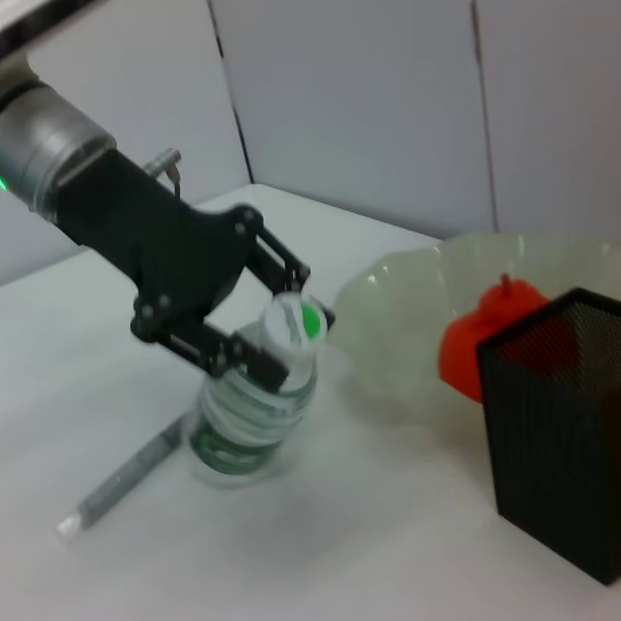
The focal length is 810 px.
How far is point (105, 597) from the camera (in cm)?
46.0
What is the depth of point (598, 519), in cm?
37.3
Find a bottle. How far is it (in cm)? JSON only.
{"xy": [238, 425], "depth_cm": 45.1}
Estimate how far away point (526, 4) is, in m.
0.593
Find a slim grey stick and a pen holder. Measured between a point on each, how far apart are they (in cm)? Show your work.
Slim grey stick: at (160, 446), depth ≈ 55.6 cm
Pen holder: at (566, 440), depth ≈ 36.8 cm
Offset in the image plane ≈ 20.1 cm
Depth offset = 55.6 - 36.8 = 18.8 cm
Straight-line distance = √(offset in the image plane² + depth offset²) = √(20.1² + 18.8²) = 27.5 cm
